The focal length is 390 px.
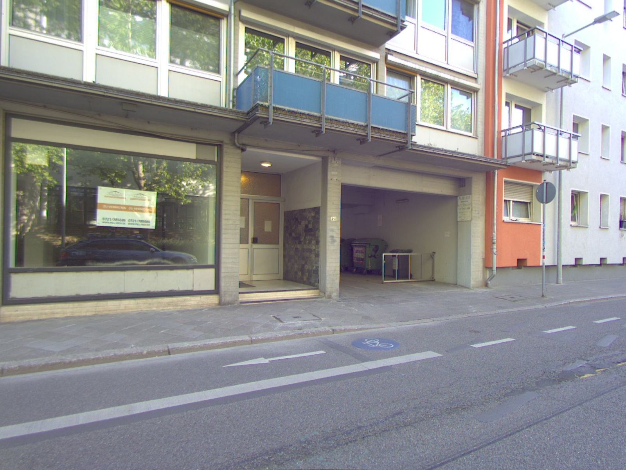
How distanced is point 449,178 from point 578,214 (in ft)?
22.4

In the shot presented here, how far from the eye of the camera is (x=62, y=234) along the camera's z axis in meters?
18.1

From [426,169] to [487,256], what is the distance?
3.51 metres

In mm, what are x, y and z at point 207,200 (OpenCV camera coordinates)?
(-2354, -742, 8755)

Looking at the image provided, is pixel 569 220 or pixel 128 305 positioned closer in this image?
pixel 128 305

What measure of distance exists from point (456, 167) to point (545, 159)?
287 cm

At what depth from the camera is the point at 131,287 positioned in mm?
7494

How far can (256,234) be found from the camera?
11247 mm

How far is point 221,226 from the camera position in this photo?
8.21m

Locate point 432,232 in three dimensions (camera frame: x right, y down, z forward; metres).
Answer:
(4.24, -0.10, 13.52)

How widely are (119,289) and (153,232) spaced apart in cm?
1191

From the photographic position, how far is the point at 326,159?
372 inches

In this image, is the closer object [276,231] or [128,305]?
[128,305]

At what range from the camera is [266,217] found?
37.5ft

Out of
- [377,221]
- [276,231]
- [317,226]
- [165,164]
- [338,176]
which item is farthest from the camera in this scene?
[377,221]

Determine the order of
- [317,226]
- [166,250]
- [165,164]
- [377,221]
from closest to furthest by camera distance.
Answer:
[165,164], [317,226], [166,250], [377,221]

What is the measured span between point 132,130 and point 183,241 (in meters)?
4.55

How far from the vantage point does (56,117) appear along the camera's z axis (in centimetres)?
692

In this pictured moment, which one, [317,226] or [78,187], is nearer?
[317,226]

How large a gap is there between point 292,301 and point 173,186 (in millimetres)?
6355

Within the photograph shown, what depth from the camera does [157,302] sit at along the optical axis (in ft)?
25.2

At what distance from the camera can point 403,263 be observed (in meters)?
14.2

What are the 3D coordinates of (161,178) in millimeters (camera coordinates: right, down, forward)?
(-4213, -1503, 10885)
